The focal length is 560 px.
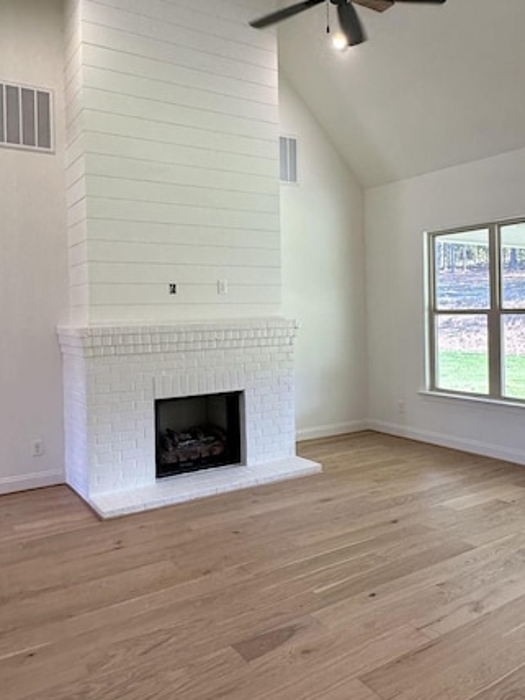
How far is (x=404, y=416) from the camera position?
6316mm

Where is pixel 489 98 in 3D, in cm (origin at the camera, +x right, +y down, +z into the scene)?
(197, -220, 477)

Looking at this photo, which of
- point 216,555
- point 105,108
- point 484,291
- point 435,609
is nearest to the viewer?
point 435,609

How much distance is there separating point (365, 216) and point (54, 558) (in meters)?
4.94

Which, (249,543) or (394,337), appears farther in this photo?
(394,337)

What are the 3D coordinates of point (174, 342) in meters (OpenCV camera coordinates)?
(-0.73, -0.08, 4.62)

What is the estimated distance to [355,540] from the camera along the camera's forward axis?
358 cm

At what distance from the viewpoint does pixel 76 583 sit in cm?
310

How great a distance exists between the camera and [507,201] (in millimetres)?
5134

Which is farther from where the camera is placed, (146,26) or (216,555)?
(146,26)

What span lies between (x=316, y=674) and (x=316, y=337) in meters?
4.26

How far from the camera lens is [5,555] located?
3452 millimetres

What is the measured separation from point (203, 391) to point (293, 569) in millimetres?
1948

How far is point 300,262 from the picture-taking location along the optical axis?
6.15m

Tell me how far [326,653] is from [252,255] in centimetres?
343

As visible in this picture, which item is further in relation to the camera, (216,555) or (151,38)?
(151,38)

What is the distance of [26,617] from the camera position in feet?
9.08

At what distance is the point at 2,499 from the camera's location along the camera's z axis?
444 cm

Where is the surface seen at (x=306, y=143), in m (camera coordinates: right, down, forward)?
(0.49, -2.33, 6.11)

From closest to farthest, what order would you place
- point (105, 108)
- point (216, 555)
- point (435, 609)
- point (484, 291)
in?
point (435, 609) → point (216, 555) → point (105, 108) → point (484, 291)

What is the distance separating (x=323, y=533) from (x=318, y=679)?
1.41 metres

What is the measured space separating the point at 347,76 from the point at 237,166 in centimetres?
160

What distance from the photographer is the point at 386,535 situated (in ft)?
12.0
